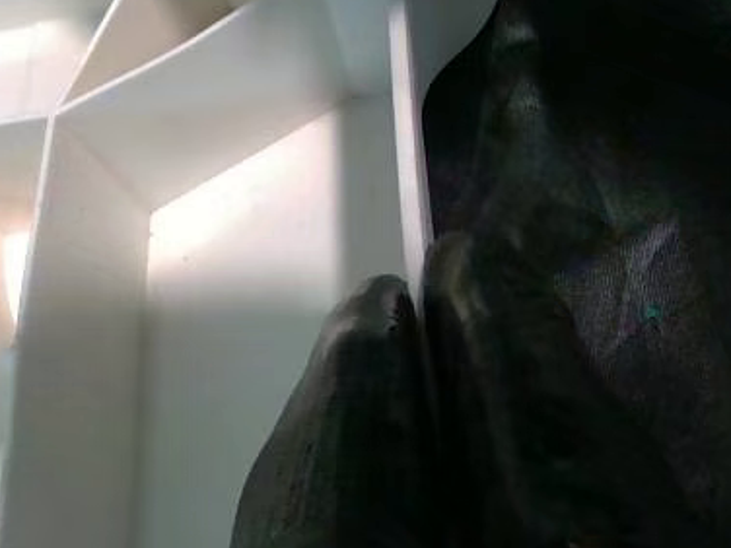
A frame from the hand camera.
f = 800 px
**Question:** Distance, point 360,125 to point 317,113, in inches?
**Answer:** 0.4

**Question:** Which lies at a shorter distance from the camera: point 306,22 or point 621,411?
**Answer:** point 621,411

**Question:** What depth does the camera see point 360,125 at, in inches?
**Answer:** 5.8

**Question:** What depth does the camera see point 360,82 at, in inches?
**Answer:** 5.7

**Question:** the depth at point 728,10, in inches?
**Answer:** 6.0

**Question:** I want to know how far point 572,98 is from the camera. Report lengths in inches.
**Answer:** 5.8

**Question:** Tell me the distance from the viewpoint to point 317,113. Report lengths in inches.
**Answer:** 6.0

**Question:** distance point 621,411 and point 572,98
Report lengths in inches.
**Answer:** 3.6

